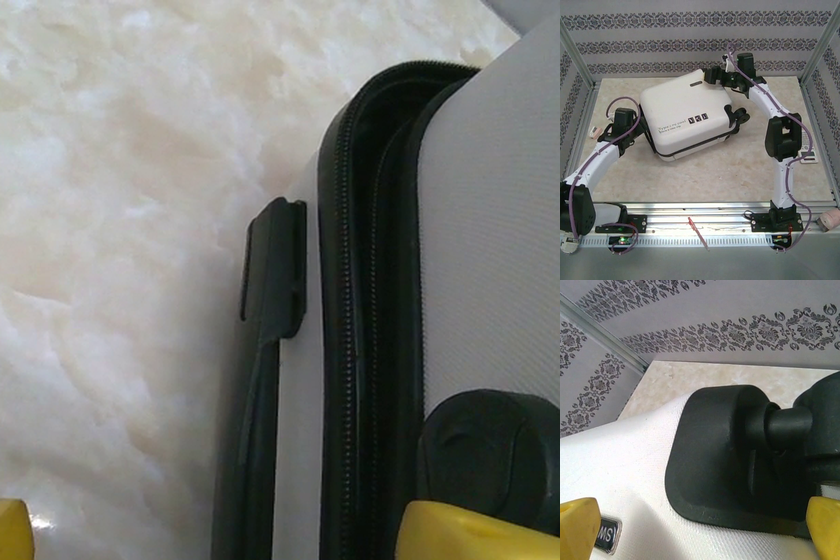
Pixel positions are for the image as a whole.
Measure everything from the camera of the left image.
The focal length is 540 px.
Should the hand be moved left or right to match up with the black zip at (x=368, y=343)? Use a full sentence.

From the hand's current position, the black zip at (x=368, y=343) is to the right.

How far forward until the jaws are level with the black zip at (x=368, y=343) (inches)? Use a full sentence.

The forward offset of the black zip at (x=368, y=343) from the gripper's fingertips along the gripper's axis is 2.5 in.

